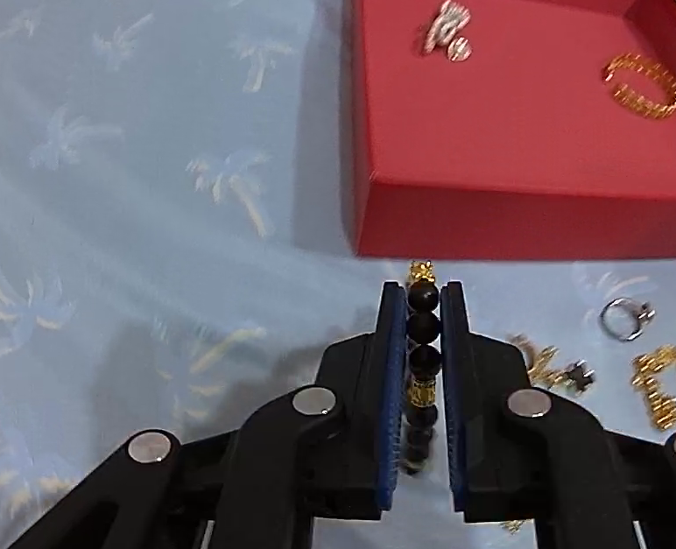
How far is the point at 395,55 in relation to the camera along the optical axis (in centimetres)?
29.4

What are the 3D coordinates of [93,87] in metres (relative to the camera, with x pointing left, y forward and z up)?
(0.136, 0.259, 0.093)

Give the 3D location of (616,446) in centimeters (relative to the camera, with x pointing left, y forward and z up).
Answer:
(-3.7, 6.6, -2.6)

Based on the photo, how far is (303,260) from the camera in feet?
0.715

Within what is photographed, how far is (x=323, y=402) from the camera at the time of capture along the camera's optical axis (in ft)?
0.259

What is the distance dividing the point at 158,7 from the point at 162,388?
244mm

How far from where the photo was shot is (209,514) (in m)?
0.072

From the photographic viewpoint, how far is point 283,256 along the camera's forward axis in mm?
218

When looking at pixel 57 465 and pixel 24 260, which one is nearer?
pixel 57 465

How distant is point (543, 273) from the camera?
0.224 m

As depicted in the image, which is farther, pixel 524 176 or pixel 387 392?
pixel 524 176

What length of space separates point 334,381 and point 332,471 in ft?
0.069

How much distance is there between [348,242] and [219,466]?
158mm

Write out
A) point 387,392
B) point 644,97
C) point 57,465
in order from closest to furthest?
point 387,392
point 57,465
point 644,97

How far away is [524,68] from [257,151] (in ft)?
0.582

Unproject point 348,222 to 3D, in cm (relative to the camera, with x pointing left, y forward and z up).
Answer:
(-0.5, 23.1, 2.2)

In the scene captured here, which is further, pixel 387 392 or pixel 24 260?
pixel 24 260

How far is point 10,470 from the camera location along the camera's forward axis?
0.517ft

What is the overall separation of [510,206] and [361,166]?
6.0cm

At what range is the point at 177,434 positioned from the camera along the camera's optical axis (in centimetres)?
17.6

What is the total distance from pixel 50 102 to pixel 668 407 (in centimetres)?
32.9

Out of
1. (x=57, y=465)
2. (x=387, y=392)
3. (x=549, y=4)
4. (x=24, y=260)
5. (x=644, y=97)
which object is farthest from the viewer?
(x=549, y=4)

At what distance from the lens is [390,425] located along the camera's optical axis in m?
0.079
